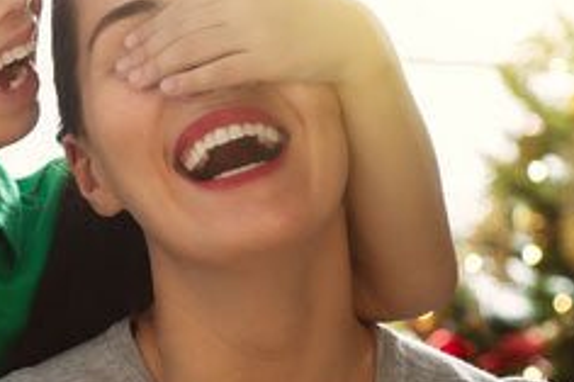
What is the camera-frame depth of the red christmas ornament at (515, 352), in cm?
305.3
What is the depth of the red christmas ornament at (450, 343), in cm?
312.9
